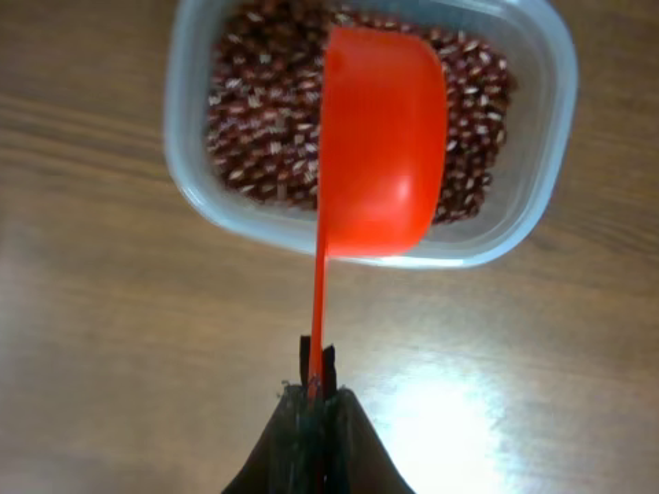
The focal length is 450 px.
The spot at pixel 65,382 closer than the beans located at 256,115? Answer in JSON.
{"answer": false}

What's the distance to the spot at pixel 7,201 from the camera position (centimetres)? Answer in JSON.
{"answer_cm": 25.0}

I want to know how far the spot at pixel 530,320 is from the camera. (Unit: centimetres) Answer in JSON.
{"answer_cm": 27.8}

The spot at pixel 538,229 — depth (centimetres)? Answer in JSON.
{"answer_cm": 26.7}

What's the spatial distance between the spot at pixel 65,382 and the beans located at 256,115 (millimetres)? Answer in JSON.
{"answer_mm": 208}

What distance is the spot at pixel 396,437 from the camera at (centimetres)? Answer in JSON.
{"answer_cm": 29.0}

